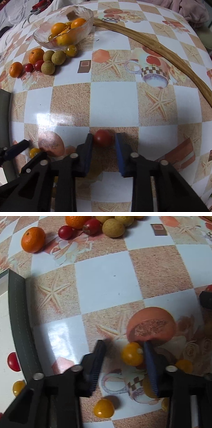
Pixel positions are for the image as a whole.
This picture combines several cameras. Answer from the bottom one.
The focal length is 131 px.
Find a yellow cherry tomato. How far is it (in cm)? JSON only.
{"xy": [132, 354], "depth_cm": 11.0}
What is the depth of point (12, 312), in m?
0.098
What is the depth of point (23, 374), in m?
0.083
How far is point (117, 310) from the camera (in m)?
0.132
